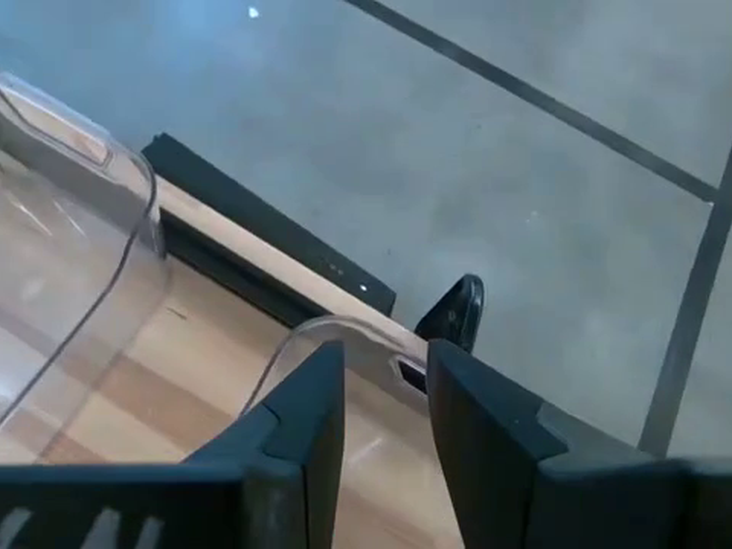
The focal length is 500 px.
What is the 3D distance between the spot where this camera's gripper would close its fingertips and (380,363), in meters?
0.225

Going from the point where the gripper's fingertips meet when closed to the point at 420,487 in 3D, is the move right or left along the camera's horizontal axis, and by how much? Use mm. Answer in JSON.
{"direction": "right", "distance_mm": 28}

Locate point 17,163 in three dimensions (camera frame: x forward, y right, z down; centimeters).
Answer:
(34.8, -25.5, -8.1)

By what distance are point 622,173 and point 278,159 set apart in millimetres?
1129

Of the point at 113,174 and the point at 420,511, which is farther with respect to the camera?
the point at 113,174

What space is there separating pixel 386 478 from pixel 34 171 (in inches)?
12.88

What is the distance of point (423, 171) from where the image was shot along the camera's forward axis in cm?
152.1

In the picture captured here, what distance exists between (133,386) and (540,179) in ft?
4.966

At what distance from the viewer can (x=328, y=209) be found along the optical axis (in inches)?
55.19

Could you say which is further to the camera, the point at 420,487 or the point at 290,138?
the point at 290,138

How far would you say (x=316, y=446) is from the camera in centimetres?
6.3

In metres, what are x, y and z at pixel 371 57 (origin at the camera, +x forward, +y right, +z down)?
(1.683, 0.016, -0.739)

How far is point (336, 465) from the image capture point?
0.085m

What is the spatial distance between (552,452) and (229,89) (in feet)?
5.377

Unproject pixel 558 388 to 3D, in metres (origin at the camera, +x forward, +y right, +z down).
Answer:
(1.301, 0.499, 0.295)

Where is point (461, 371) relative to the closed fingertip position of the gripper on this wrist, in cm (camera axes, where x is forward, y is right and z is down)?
(-2.1, 1.1, -0.2)

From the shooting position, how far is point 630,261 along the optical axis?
1.522 metres

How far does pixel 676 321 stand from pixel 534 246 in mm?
459

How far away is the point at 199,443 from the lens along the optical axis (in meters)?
0.296

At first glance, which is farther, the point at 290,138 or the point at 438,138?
the point at 438,138

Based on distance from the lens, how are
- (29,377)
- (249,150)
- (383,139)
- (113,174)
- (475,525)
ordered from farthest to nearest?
(383,139), (249,150), (113,174), (29,377), (475,525)

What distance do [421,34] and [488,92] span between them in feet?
1.069

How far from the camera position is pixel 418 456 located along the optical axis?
1.041ft

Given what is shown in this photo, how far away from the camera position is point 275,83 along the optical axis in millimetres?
1561

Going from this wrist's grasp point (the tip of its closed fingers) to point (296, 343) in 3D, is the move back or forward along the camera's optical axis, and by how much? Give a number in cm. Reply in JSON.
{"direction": "forward", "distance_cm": 22.0}

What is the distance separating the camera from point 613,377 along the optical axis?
1.345 metres

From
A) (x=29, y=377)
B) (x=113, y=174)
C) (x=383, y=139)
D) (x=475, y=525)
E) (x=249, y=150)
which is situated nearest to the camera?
(x=475, y=525)
